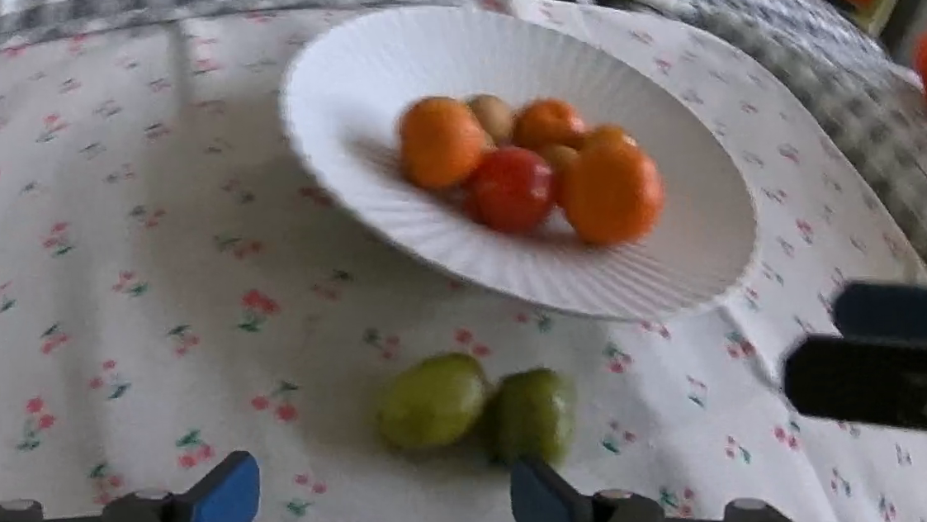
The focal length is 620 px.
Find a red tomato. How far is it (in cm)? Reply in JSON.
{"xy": [512, 188], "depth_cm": 23.1}
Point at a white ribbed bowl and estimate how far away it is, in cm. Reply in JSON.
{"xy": [669, 269], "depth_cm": 22.3}
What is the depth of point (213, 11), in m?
0.322
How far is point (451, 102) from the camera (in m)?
0.227
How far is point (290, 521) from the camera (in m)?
0.170
